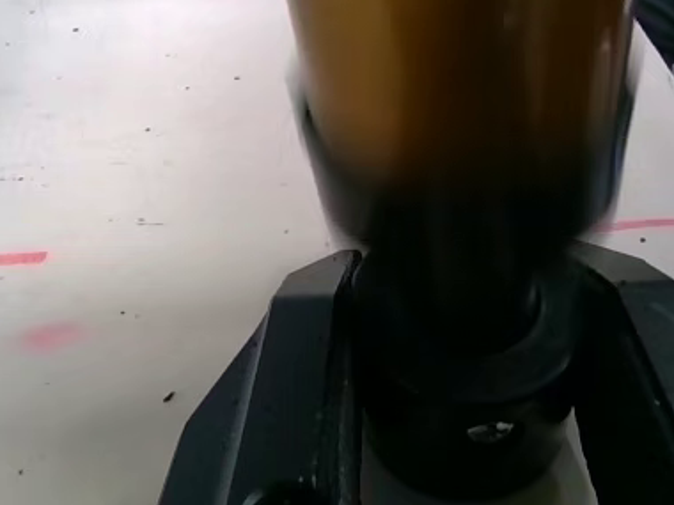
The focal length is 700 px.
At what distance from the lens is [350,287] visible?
0.271ft

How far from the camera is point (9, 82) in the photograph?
15.4 centimetres

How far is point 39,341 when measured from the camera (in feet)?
0.36

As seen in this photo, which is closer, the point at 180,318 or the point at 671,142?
the point at 180,318

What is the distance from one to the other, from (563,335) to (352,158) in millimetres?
31

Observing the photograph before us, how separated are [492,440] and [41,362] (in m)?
0.07

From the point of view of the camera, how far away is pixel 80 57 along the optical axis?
0.522ft

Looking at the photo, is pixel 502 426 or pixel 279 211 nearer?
pixel 502 426

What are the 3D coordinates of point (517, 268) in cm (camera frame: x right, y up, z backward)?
(1.7, -0.2, -6.7)

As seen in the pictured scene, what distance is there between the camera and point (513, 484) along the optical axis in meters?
0.09

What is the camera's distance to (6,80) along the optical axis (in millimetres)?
154

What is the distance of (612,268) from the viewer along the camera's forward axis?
0.08 meters

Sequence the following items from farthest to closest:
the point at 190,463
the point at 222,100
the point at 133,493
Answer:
the point at 222,100
the point at 133,493
the point at 190,463

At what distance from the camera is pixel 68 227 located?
4.90 inches

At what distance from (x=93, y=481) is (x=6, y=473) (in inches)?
0.45

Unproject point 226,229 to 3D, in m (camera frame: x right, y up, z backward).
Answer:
(-0.019, 0.004, -0.122)
